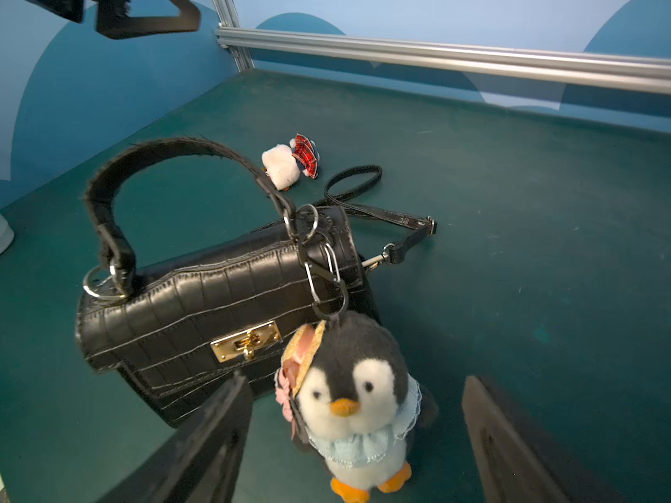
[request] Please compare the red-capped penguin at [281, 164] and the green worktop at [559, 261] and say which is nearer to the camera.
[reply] the green worktop
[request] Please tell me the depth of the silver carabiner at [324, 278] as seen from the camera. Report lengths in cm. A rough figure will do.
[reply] 17cm
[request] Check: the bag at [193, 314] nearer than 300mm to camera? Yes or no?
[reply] yes
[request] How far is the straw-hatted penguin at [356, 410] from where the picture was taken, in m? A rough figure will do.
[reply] 0.15m
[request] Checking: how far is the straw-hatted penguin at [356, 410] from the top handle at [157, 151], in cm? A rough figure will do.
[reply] 17cm
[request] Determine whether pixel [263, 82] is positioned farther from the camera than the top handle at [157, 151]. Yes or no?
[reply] yes
